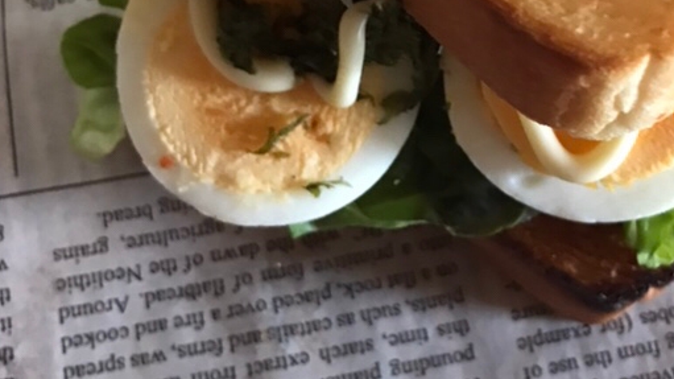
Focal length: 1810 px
Let me know the depth of the bread bottom slice near column 577, row 266. 30.0 cm.
